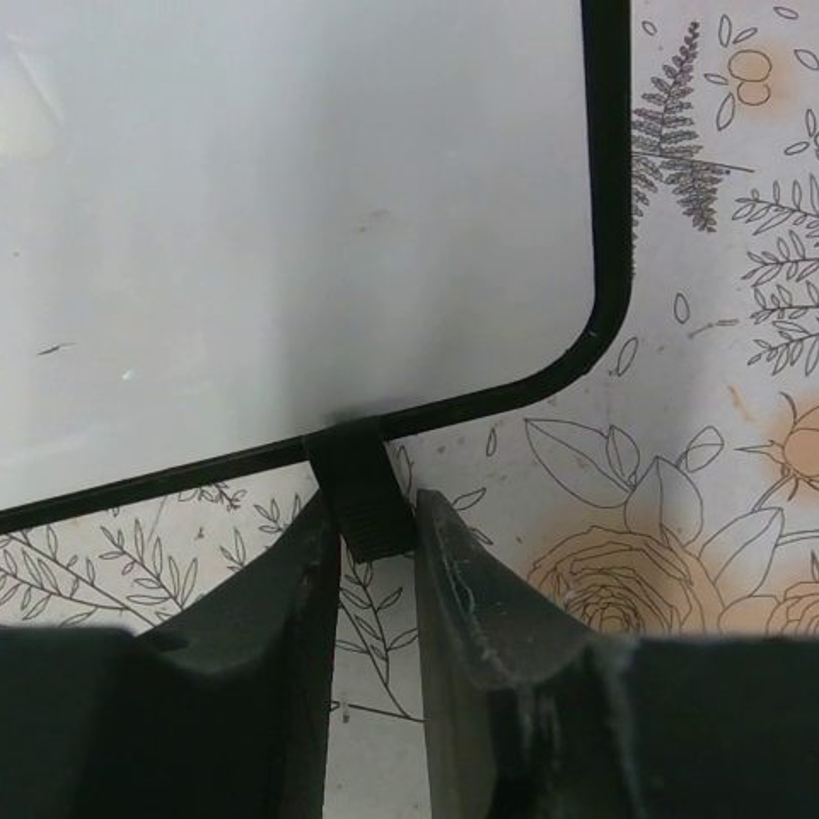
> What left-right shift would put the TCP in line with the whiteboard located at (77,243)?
Approximately 2.8in to the left.
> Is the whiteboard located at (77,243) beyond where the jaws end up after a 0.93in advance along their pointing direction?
Yes.
